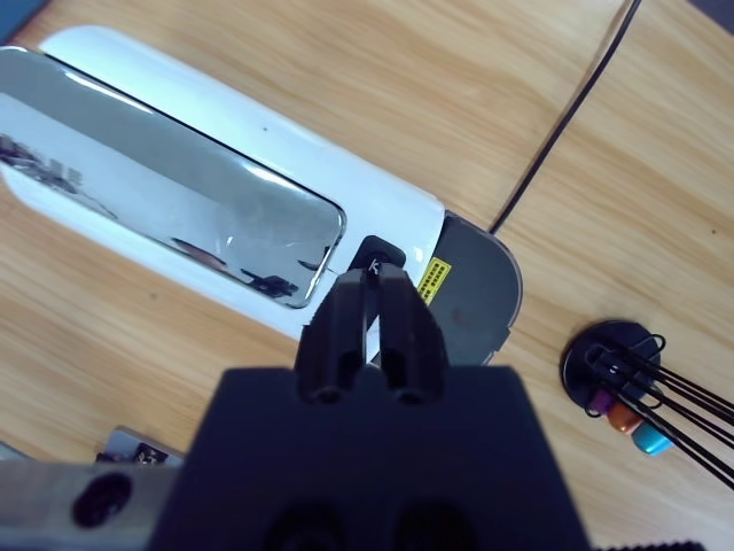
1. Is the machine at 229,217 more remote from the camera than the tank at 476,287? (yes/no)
No.
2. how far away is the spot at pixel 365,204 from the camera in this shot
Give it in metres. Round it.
I'd estimate 0.15 m.
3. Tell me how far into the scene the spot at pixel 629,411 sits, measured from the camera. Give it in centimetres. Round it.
Depth: 32 cm.
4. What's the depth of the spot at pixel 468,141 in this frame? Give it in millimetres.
Roughly 342 mm from the viewpoint.
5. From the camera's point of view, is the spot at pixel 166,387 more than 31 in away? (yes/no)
No.
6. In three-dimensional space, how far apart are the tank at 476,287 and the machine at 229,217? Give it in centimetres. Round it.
Around 14 cm, point to point.
